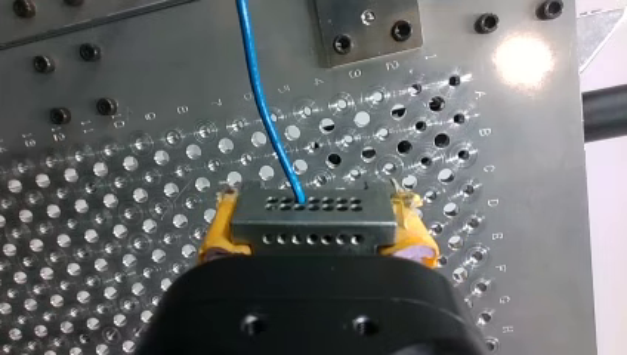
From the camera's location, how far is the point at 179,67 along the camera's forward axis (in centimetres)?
25.3

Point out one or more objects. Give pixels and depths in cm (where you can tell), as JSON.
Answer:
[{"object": "grey connector", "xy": [314, 221], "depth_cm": 11.0}, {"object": "blue cable", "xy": [259, 96]}]

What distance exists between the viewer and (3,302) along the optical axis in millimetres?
307

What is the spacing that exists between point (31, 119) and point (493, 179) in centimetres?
28.0

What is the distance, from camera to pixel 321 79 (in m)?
0.249

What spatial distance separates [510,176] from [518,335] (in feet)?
0.349

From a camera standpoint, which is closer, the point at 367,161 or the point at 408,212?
the point at 408,212

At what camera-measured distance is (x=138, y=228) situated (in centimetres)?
28.3

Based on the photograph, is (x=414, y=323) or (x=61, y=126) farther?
(x=61, y=126)

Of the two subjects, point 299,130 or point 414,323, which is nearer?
point 414,323

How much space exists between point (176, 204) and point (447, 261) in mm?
174

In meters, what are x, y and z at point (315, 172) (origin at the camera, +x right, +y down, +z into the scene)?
(0.000, -0.010, 0.264)

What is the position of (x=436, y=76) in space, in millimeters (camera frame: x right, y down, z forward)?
(69, -64, 252)

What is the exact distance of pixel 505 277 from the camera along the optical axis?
282 millimetres

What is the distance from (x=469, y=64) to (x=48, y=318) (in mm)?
319

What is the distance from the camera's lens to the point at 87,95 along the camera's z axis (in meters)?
0.263

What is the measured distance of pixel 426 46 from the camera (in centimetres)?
24.7

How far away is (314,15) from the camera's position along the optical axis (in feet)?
0.793
